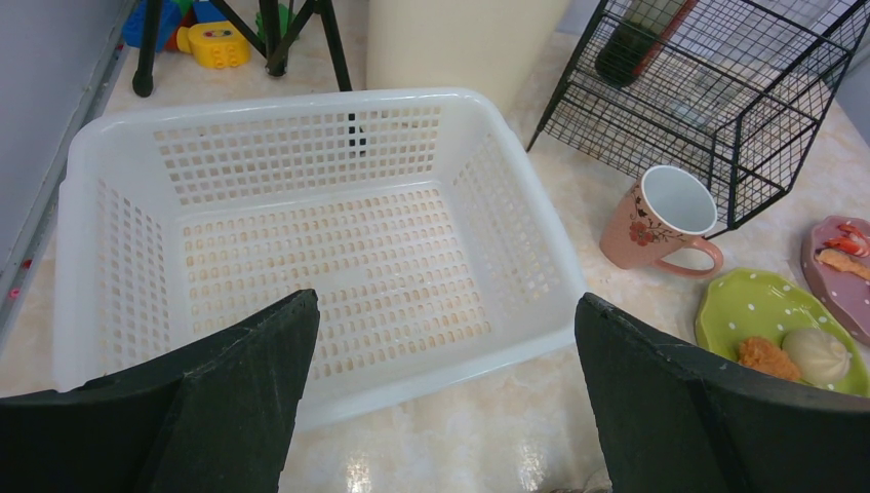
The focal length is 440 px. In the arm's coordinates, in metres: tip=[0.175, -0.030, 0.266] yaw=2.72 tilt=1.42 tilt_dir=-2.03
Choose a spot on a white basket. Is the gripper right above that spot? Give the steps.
White basket: at (360, 195)
Going straight down, the gripper lands at: (391, 403)
Gap right in the picture ≈ -0.036 m
Gap up in the picture ≈ 0.225 m
Picture right, in the arm's axes = (cos(yaw), sin(yaw)) = (cos(2.72), sin(2.72)) = (-0.912, 0.409)
Picture up, in the arm's axes = (-sin(yaw), cos(yaw)) = (-0.409, -0.912)
Move = gap right × picture right + gap up × picture up = -0.036 × (-0.912, 0.409) + 0.225 × (-0.409, -0.912) = (-0.059, -0.220) m
Goal = tip + move = (0.175, -0.030) + (-0.059, -0.220) = (0.116, -0.250) m
Length of the move = √((-0.059)² + (-0.220)²) = 0.228 m
Lined up (within 0.02 m)? 0.228 ≥ 0.02, so no
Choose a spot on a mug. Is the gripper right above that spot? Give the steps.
Mug: at (647, 235)
Going straight down, the gripper lands at: (391, 403)
Gap right in the picture ≈ 0.241 m
Gap up in the picture ≈ 0.171 m
Picture right, in the arm's axes = (cos(yaw), sin(yaw)) = (cos(2.72), sin(2.72)) = (-0.912, 0.409)
Picture up, in the arm's axes = (-sin(yaw), cos(yaw)) = (-0.409, -0.912)
Move = gap right × picture right + gap up × picture up = 0.241 × (-0.912, 0.409) + 0.171 × (-0.409, -0.912) = (-0.290, -0.057) m
Goal = tip + move = (0.175, -0.030) + (-0.290, -0.057) = (-0.115, -0.087) m
Length of the move = √((-0.290)² + (-0.057)²) = 0.296 m
Lined up (within 0.02 m)? 0.296 ≥ 0.02, so no
